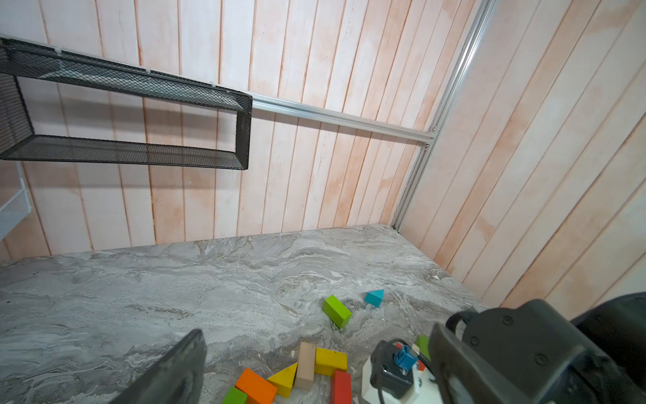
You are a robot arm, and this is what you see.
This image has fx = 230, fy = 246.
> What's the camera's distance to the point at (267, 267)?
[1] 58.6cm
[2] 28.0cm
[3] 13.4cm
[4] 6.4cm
[1]
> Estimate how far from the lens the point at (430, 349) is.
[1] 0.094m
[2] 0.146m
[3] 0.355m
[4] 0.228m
[1]
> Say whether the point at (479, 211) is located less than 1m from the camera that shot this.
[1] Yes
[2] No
[1]
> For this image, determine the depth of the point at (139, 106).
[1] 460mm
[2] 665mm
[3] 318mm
[1]
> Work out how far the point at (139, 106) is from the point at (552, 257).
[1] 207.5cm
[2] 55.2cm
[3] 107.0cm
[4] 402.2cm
[3]
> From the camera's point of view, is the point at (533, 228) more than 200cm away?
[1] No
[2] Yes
[1]
